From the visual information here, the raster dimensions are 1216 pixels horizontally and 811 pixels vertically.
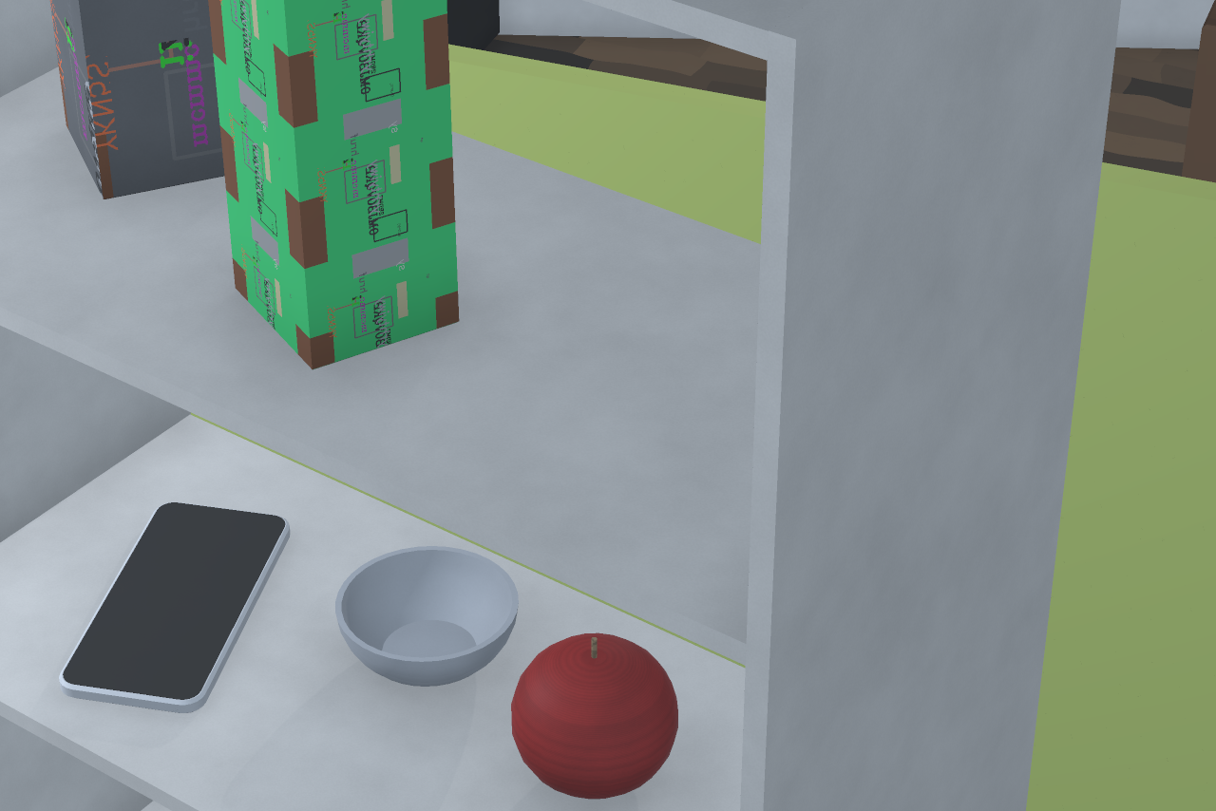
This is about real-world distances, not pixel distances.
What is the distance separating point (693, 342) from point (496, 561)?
300 mm

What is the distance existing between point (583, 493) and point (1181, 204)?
641mm

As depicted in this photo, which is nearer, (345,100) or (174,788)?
(345,100)

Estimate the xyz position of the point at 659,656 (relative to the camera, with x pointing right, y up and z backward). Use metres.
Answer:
(0.025, -0.121, -1.310)

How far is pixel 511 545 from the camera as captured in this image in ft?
3.28

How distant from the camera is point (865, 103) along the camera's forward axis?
85.9 cm

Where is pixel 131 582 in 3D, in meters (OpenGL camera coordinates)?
(-0.235, -0.087, -1.344)

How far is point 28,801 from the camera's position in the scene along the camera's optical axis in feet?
4.84

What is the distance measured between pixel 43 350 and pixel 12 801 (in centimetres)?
26.4

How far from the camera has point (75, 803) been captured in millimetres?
1511

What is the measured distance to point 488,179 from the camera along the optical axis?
3.979 ft

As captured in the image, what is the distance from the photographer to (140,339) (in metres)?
1.11

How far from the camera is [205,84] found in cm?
118.6

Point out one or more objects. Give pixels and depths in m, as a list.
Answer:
- phone [176, 608]: 1.327 m

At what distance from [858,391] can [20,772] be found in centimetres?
69.6

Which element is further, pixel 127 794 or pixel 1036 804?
pixel 1036 804

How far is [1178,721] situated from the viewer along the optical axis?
175.0 cm

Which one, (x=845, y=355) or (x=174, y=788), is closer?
(x=845, y=355)
